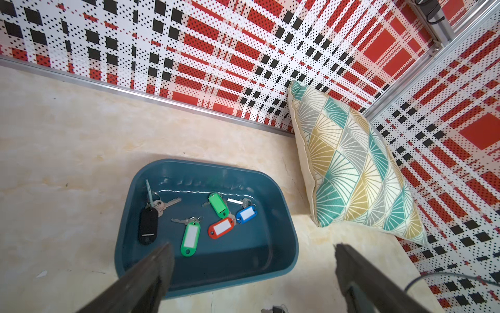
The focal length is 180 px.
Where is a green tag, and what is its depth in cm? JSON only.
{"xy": [216, 200], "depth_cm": 32.6}
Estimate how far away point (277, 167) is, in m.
0.49
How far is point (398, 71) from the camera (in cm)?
60.8
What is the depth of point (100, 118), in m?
0.33
